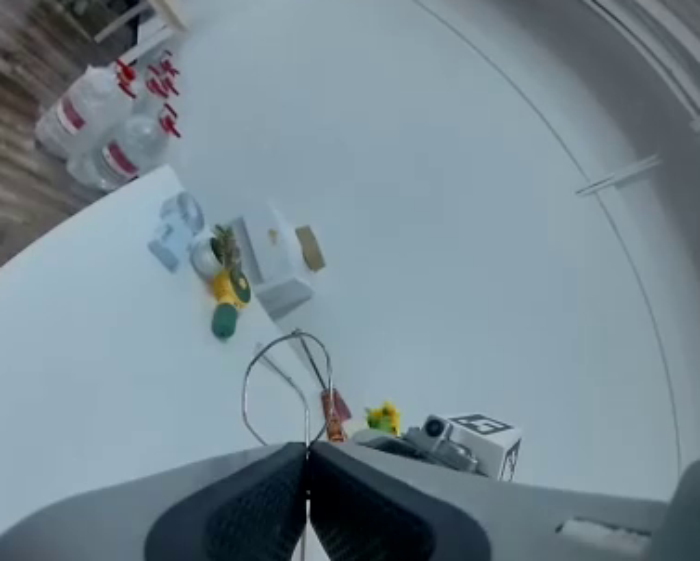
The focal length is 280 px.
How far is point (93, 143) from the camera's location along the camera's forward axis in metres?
0.912

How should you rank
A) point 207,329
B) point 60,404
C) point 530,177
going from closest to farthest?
point 60,404 < point 207,329 < point 530,177

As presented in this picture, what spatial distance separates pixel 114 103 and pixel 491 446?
1.589 meters

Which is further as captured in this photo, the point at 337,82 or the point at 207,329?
the point at 337,82

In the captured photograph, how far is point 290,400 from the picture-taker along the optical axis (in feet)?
1.938

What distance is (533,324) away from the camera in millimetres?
1032

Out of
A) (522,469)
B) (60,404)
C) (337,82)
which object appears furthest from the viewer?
(337,82)

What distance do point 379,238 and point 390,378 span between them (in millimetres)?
554

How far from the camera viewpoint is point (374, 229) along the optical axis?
116.4 cm

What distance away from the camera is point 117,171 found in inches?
42.24

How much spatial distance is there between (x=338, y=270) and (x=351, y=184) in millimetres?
394

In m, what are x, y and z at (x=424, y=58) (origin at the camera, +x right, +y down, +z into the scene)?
(0.447, -1.238, 1.362)

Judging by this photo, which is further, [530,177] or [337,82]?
[337,82]

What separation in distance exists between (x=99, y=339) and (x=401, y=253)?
1.050m

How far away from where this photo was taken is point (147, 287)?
0.285 m

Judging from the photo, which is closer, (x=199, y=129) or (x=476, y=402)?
(x=476, y=402)

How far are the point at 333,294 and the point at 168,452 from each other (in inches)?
36.23

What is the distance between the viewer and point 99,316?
0.200m

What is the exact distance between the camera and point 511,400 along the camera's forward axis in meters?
0.974

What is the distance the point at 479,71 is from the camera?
4.312 feet

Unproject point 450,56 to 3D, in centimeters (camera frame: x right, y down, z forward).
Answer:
(59.8, -125.8, 135.4)

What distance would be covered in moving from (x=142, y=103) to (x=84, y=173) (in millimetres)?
452

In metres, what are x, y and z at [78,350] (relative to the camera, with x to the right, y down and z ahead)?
(-0.225, 0.056, 0.165)
